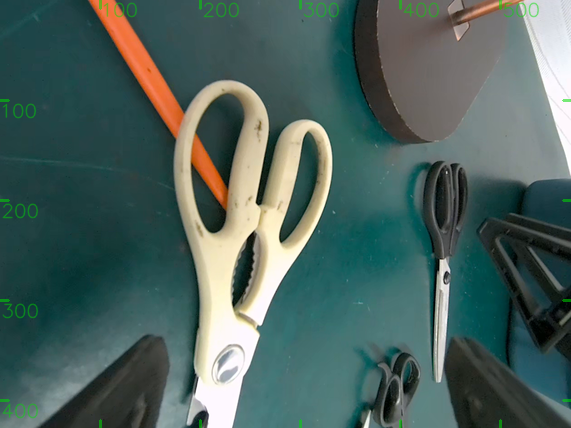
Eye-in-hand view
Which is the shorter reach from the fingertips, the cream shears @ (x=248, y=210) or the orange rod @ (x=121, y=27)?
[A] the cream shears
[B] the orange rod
[A]
